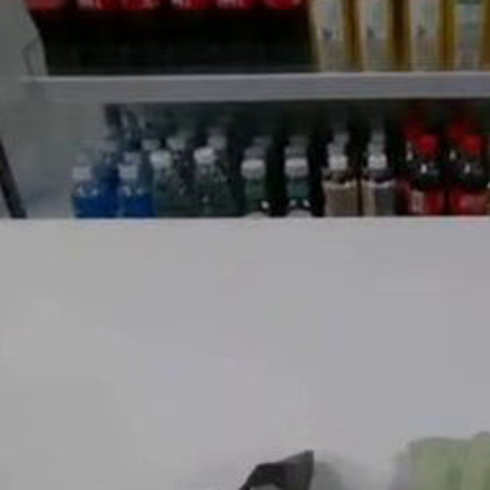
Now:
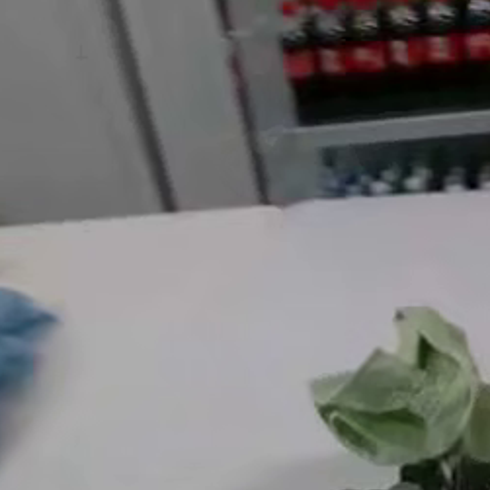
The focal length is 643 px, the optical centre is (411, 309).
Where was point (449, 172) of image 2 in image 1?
[251, 143]
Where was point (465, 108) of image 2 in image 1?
[261, 68]
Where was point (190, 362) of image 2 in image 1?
out of view
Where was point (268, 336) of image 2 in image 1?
out of view
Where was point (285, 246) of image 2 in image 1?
out of view
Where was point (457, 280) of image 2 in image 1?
[54, 415]
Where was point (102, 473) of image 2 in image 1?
out of view
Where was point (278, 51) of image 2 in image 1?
out of view
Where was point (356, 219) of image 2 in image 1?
out of view
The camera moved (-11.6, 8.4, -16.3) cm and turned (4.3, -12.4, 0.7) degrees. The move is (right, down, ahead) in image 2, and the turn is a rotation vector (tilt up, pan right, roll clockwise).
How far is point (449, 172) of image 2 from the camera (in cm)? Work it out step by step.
Match in image 1: (251, 143)
Lens distortion: small
With the camera's turn undone = (251, 143) rotated by (-4.3, 12.4, -0.7) degrees = (393, 199)
Shift in x = 393 − 449 = -56 px
Pixels from centre = 393 − 411 = -18 px
Depth = (focal length × move right − pixels from centre × move ahead) ÷ shift = (643 × (-11.6) − (-18) × (-16.3)) ÷ (-56) = (-7458.8 − 293.4) ÷ (-56) = -7752.2 ÷ (-56) = 138.4 cm
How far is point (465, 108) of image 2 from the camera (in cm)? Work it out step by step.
Match in image 1: (261, 68)
Lens distortion: small
With the camera's turn undone = (261, 68) rotated by (-4.3, 12.4, -0.7) degrees = (402, 128)
Shift in x = 402 − 465 = -63 px
Pixels from centre = 402 − 411 = -9 px
Depth = (focal length × move right − pixels from centre × move ahead) ÷ shift = (643 × (-11.6) − (-9) × (-16.3)) ÷ (-63) = (-7458.8 − 146.7) ÷ (-63) = -7605.5 ÷ (-63) = 120.7 cm
